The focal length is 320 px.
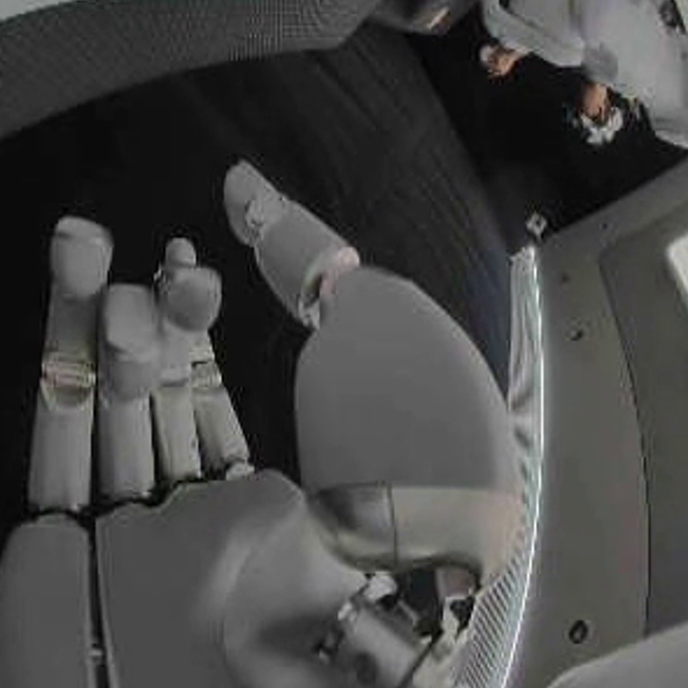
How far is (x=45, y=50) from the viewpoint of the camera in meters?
0.122

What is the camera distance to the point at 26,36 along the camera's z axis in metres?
0.098

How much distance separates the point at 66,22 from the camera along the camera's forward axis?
12.1cm

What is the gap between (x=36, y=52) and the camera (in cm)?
11.5
